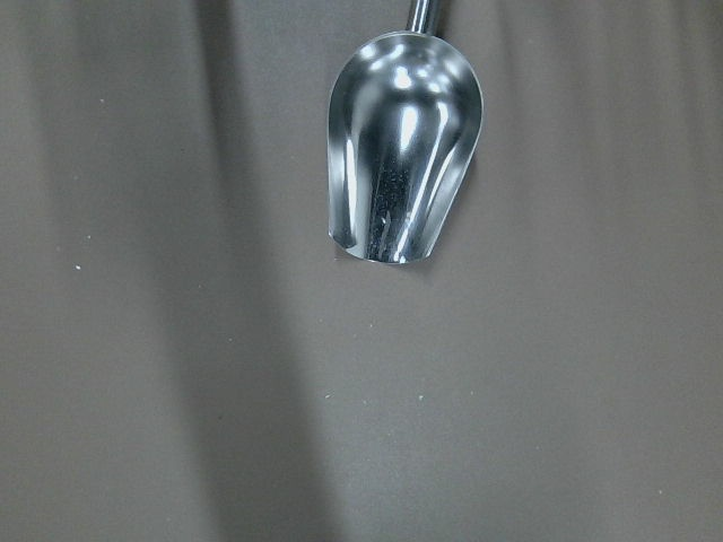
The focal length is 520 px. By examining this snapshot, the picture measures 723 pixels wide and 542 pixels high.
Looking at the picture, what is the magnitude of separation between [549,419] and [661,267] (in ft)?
0.438

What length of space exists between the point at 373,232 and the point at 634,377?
0.215 meters

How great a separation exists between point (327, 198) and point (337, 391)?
0.138 m

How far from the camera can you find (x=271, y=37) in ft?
1.172

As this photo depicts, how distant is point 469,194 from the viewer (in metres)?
0.365

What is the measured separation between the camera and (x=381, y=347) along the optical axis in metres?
0.372

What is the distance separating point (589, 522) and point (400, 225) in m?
0.258

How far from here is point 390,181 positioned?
0.341 metres

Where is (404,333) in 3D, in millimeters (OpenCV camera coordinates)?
(30, 46, 371)

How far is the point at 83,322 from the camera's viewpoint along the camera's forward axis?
371mm

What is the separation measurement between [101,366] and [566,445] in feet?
1.112

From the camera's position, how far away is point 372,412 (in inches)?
14.78

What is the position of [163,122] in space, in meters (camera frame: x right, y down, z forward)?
(-0.138, -0.102, 0.362)

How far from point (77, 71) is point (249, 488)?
318mm

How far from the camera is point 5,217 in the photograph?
0.367m

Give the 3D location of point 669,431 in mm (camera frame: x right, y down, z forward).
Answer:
(221, 117, 376)

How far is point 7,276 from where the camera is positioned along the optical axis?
14.55 inches

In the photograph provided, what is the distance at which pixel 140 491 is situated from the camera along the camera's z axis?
380 millimetres
